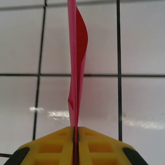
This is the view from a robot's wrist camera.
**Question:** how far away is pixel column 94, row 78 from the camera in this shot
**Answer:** 16.4 cm

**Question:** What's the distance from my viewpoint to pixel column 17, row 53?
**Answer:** 18.0 cm

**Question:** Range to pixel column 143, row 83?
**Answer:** 15.9 cm

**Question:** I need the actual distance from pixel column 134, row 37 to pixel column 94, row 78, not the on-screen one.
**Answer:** 7.0 cm

